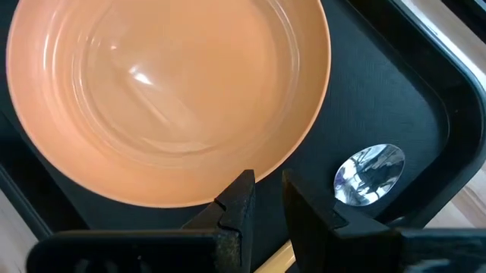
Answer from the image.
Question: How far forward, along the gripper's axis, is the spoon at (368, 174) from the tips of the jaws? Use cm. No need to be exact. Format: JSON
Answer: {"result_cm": 9}

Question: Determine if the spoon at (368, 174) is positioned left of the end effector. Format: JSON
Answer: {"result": false}

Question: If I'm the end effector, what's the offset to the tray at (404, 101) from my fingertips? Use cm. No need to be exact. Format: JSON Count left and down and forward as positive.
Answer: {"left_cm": -14, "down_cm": -1, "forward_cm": 13}

